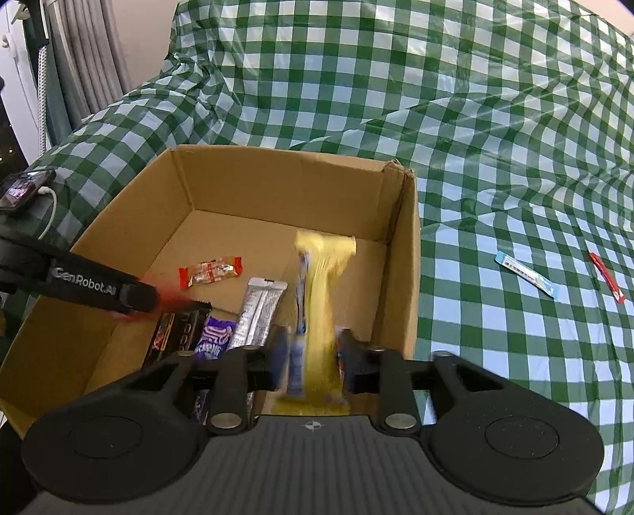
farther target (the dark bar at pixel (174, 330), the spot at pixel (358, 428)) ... the dark bar at pixel (174, 330)
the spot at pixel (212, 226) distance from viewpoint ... 349 millimetres
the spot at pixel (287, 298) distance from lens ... 282 millimetres
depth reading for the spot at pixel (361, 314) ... 269 millimetres
